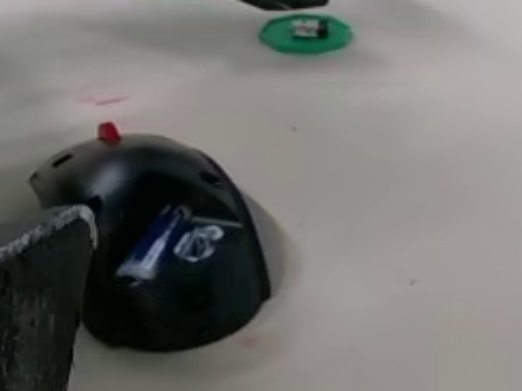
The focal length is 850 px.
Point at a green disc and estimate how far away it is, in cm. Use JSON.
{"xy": [303, 33], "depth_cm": 43.3}
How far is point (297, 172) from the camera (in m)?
0.33
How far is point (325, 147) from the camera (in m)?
0.34
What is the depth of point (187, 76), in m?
0.40
